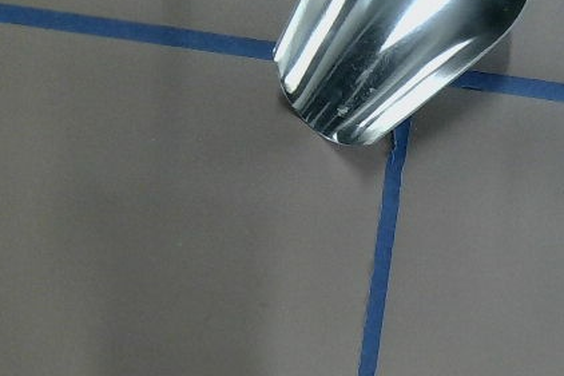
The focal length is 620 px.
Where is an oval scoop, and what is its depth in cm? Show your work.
Pixel: (390, 22)
Edge pixels: (277, 46), (492, 46)
Size in pixels = 492 - 277 = 215 px
Actual size: about 11.0 cm
Distance from the camera = focal length * actual size / size in pixels = 620 * 11.0 / 215 = 31.7 cm
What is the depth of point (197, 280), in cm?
34.1
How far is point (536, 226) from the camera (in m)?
0.345
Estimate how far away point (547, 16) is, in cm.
33.5
